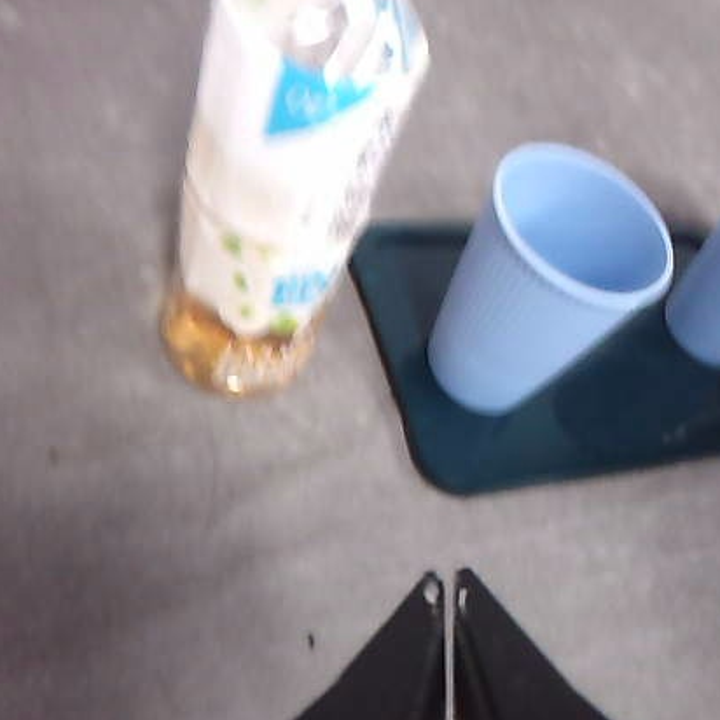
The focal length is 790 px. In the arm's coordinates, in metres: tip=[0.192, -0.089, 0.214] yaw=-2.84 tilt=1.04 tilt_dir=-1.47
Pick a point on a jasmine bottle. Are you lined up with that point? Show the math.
Jasmine bottle: at (289, 179)
Spot straight below the gripper: below the image
Error right in the image ≈ -0.036 m
Error up in the image ≈ 0.154 m
Image right, in the arm's axes = (cos(yaw), sin(yaw)) = (cos(-2.84), sin(-2.84)) = (-0.955, -0.297)
Image up, in the arm's axes = (-sin(yaw), cos(yaw)) = (0.297, -0.955)
Move = error right * image right + error up * image up = -0.036 * (-0.955, -0.297) + 0.154 * (0.297, -0.955) = (0.080, -0.136) m
Target = tip + move = (0.192, -0.089) + (0.080, -0.136) = (0.272, -0.225) m
Distance to move = sqrt(0.080^2 + (-0.136)^2) = 0.158 m
Lined up (within 0.02 m)? 0.158 >= 0.02, so no
